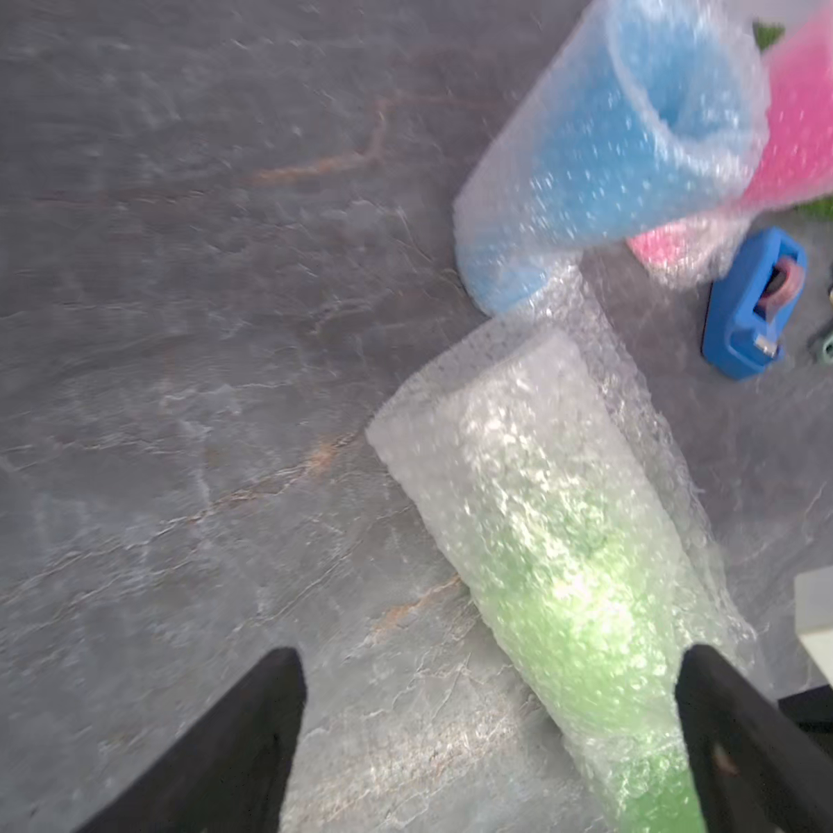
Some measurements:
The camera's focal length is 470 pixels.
To drag the bubble wrap near column 629, row 143 toward the middle of the image, which side of it do you hold, left or right?
Left
Which vertical line of a 3x3 composition grid lies closer to the blue tape dispenser: left or right?
Right
